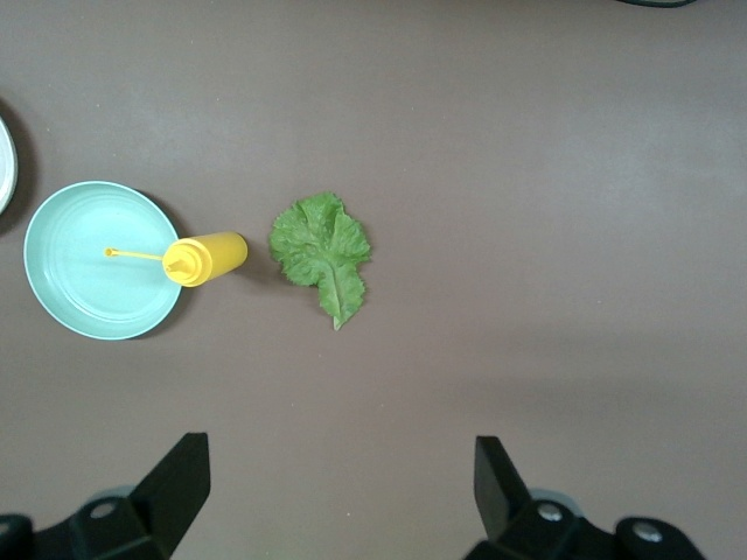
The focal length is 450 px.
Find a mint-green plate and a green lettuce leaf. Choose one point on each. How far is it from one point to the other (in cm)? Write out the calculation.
Mint-green plate: at (107, 298), depth ≈ 58.3 cm
Green lettuce leaf: at (320, 245), depth ≈ 56.4 cm
Offset across the image ≈ 28.7 cm
Depth offset = 58.3 − 56.4 = 1.9 cm
Distance = √(offset across the image² + depth offset²) = √(28.7² + 1.9²) = 28.8 cm
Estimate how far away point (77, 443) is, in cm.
62.1
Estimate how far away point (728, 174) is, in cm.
55.4
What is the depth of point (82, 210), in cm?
56.4
